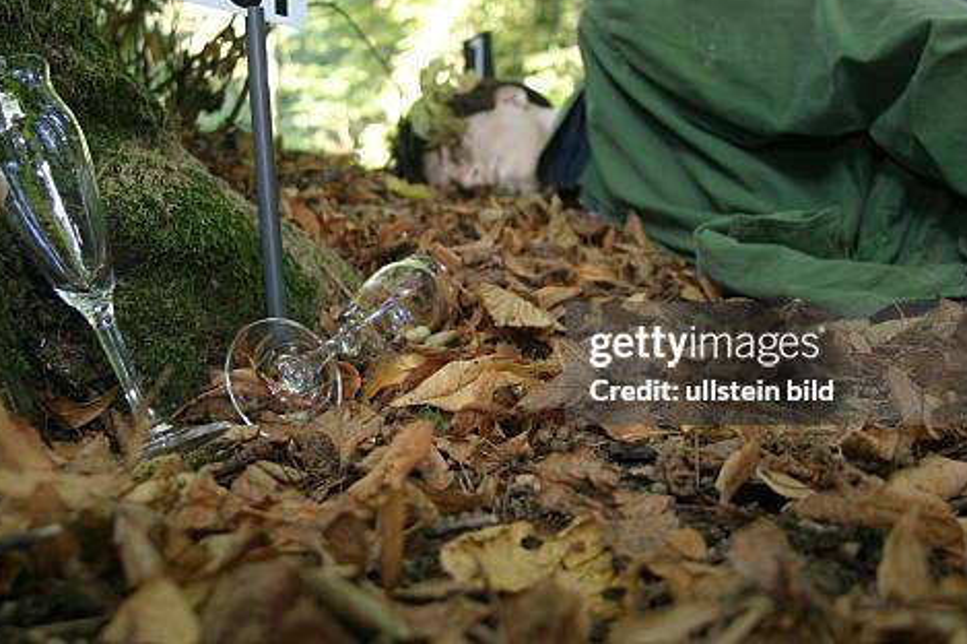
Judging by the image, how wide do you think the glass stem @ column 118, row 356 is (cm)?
1.0
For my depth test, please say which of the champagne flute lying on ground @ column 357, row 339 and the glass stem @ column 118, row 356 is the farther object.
champagne flute lying on ground
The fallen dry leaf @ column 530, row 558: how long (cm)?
6.6
